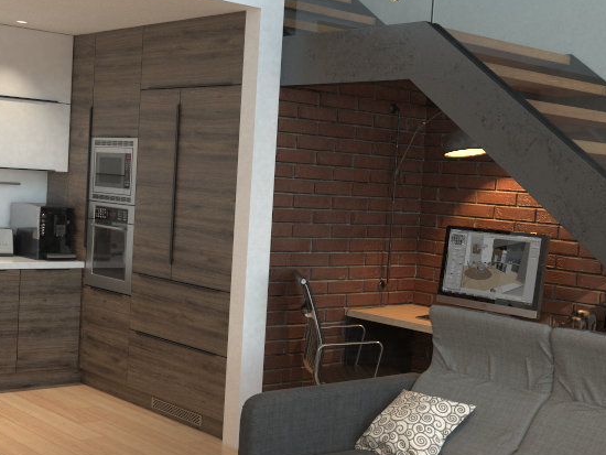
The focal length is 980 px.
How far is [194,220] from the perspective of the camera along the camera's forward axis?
5695 millimetres

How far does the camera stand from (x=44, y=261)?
21.5 feet

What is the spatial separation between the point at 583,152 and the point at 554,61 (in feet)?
1.36

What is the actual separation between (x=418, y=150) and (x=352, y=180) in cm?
60

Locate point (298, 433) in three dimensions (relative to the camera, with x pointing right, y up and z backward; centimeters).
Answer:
(-2, -83, -389)

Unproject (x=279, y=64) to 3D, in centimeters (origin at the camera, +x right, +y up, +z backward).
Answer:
(-13, 89, -536)

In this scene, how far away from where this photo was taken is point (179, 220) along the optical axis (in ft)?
19.1

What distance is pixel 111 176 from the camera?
7.45 meters

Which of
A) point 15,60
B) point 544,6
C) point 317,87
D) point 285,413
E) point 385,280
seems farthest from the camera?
point 15,60

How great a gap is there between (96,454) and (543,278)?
2569mm

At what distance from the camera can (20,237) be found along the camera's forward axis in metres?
6.79

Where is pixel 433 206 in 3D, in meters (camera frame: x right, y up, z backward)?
(0.82, 0.13, -6.11)

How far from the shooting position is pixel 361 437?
406 centimetres

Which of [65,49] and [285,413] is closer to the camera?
[285,413]

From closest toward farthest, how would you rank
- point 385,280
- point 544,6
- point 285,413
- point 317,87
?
1. point 285,413
2. point 544,6
3. point 317,87
4. point 385,280

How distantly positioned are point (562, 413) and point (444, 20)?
1.89 meters

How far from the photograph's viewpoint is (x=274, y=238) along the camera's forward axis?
17.9ft

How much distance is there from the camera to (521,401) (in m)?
3.91

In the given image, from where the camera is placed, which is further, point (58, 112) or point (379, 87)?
point (58, 112)

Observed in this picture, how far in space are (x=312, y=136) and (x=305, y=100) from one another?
21 centimetres

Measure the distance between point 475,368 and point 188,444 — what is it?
1927 mm

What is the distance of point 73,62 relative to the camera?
6825 millimetres

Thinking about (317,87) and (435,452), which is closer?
(435,452)
